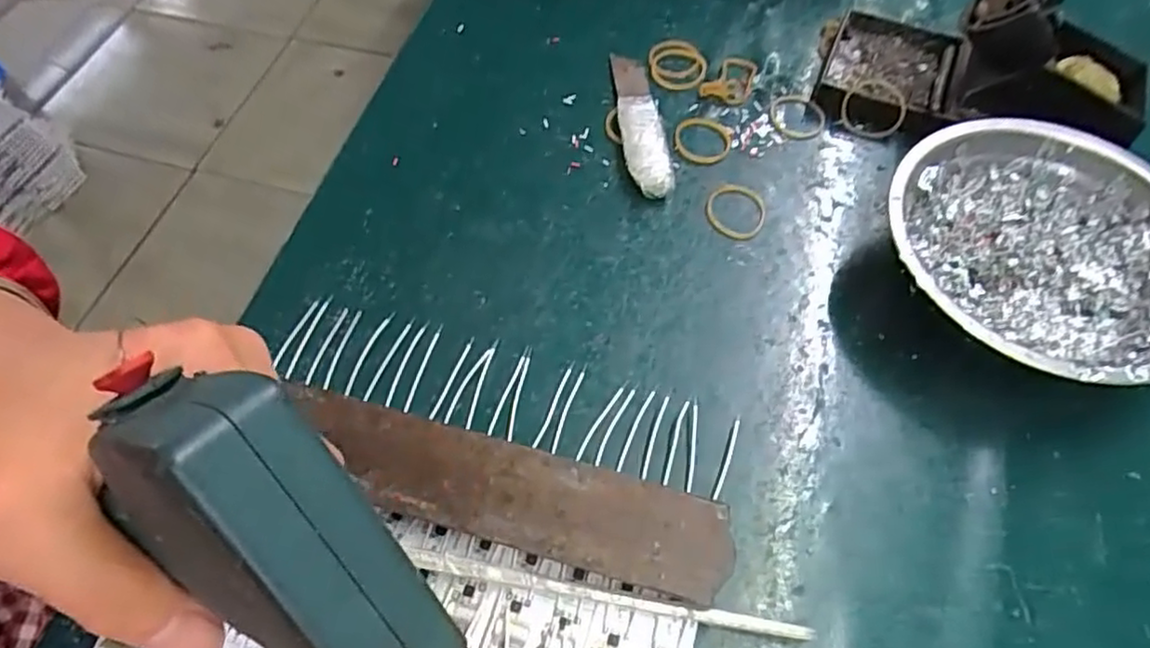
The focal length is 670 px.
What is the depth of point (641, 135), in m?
0.333
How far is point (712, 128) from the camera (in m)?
0.333
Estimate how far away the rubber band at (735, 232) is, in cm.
31.5
